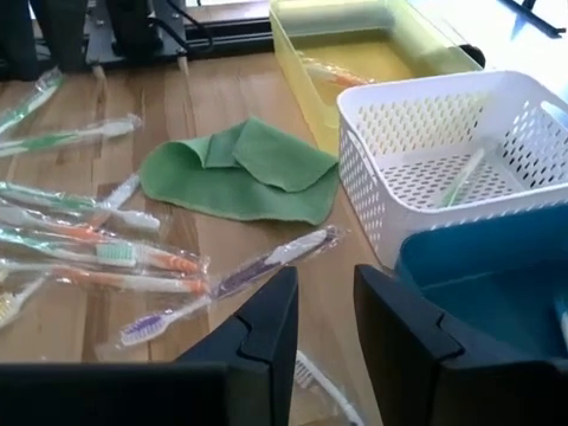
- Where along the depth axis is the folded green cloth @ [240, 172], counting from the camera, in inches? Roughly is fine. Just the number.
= 15
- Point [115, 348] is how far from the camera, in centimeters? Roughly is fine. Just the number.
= 27
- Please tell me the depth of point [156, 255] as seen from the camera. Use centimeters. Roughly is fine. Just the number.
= 31
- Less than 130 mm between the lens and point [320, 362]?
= No.
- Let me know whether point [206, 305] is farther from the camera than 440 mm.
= No.
